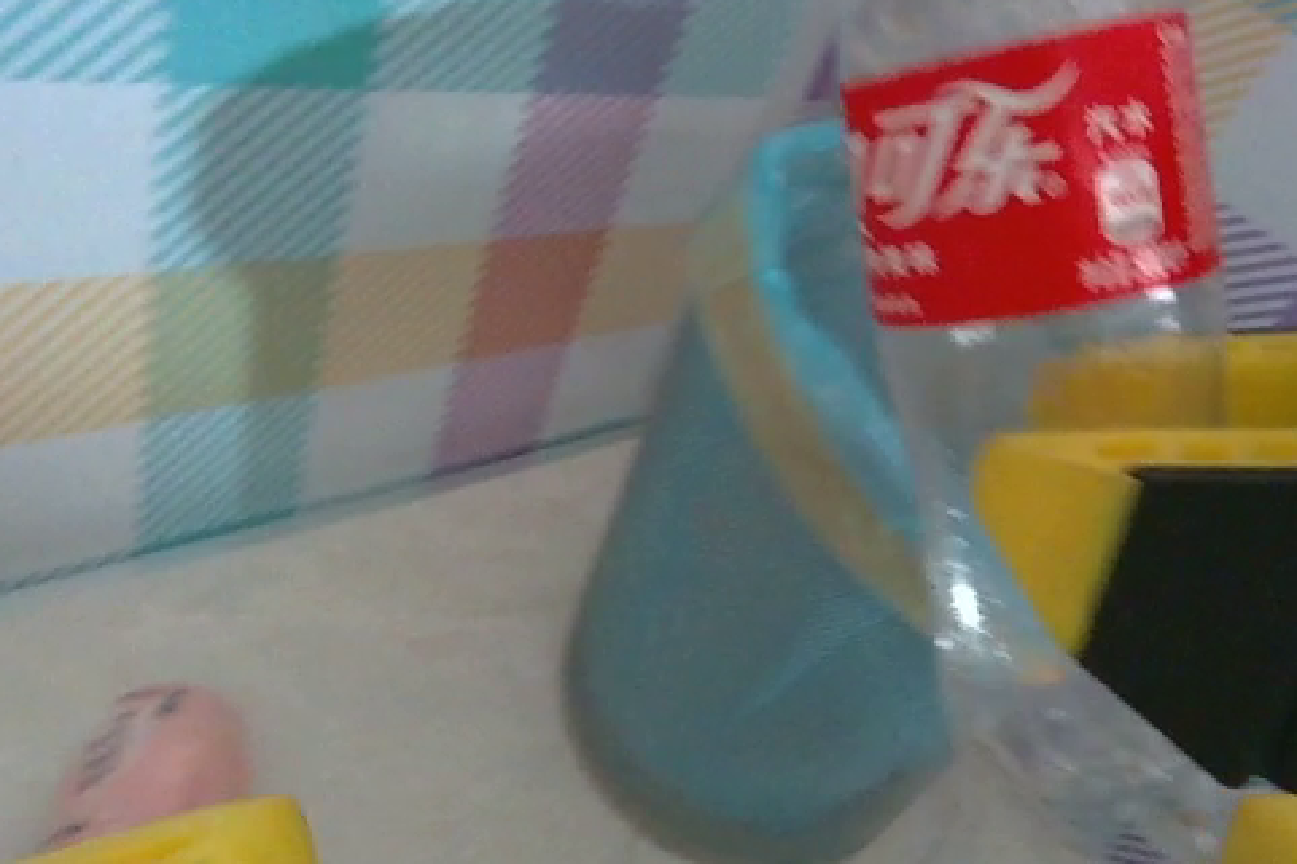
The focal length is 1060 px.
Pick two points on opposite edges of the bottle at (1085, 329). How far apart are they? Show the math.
Physical span ≈ 6.2 cm
Endpoints: (884, 356), (1223, 312)
Apparent span = √((1223 − 884)² + (356 − 312)²) = 342 px
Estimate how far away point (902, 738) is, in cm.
46.8
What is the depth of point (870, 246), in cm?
19.8
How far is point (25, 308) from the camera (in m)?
0.43
